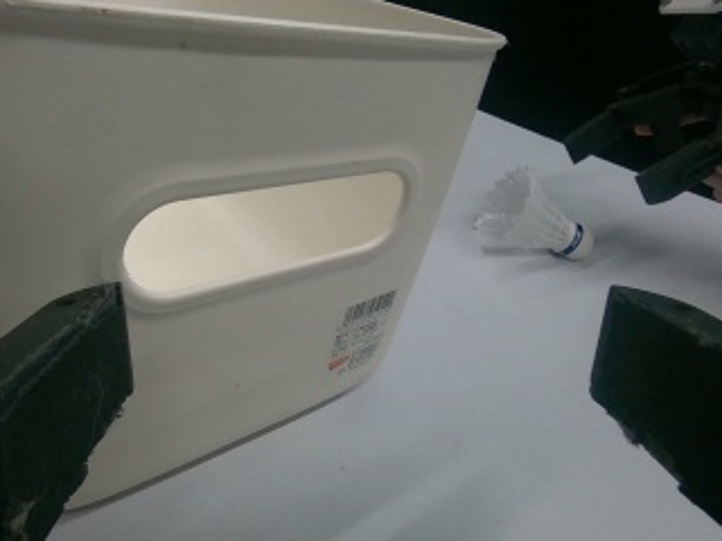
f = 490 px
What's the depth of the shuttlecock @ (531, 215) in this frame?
354 millimetres

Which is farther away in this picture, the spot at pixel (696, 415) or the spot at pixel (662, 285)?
The spot at pixel (662, 285)

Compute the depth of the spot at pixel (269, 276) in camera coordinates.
142 millimetres

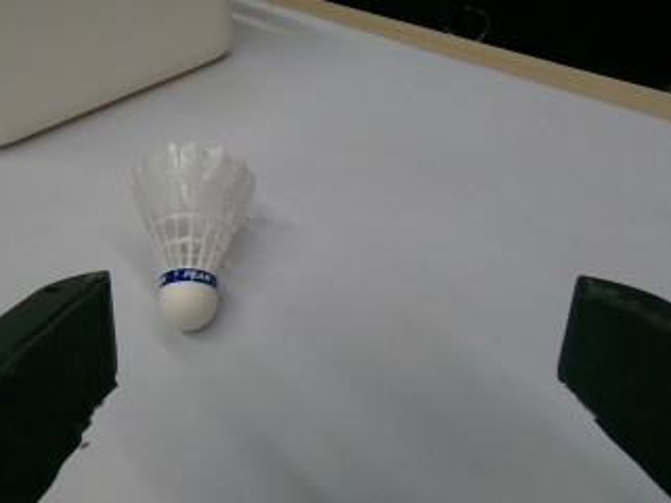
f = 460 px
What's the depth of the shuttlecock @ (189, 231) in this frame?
196 millimetres

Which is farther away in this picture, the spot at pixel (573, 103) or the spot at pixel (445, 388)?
The spot at pixel (573, 103)

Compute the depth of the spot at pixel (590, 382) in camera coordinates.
82 millimetres

